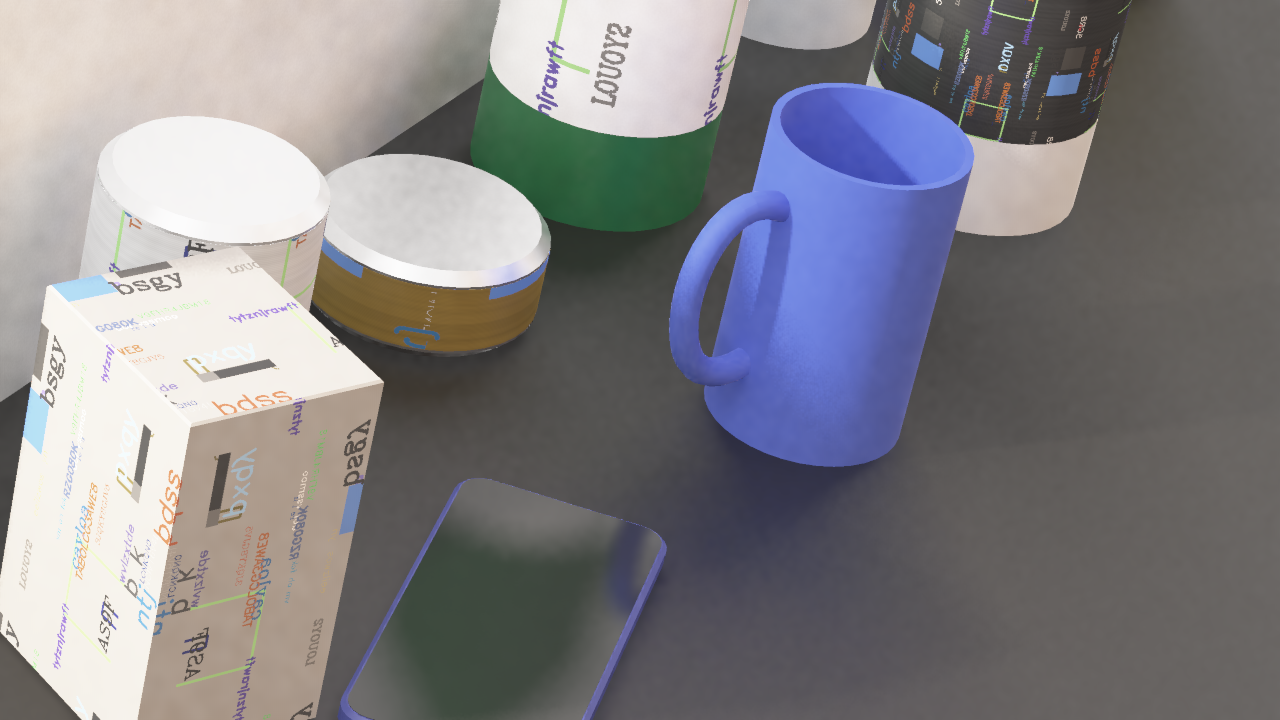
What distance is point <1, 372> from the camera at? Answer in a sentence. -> The estimated depth of point <1, 372> from the camera is 1.61 m.
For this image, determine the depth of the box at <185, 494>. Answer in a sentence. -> The picture puts the box at <185, 494> at a depth of 1.41 m.
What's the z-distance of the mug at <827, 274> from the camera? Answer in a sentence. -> The z-distance from the camera to the mug at <827, 274> is 1.64 m.
